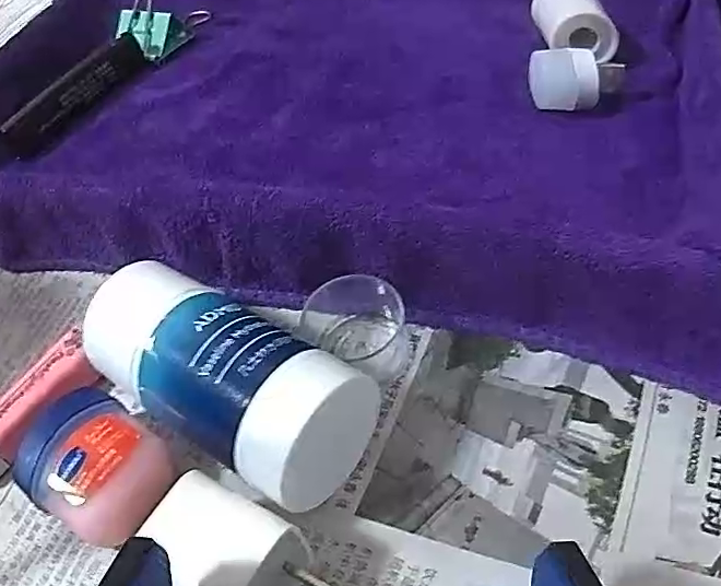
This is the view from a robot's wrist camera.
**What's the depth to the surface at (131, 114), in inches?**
~11.2 in

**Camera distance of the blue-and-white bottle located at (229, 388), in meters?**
~0.145 m

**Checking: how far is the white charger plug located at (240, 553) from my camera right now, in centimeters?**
~12.6 cm

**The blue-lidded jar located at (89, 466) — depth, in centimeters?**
~15.3 cm

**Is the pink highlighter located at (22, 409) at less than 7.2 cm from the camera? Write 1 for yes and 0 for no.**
0

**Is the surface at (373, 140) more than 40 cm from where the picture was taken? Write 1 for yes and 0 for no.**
0

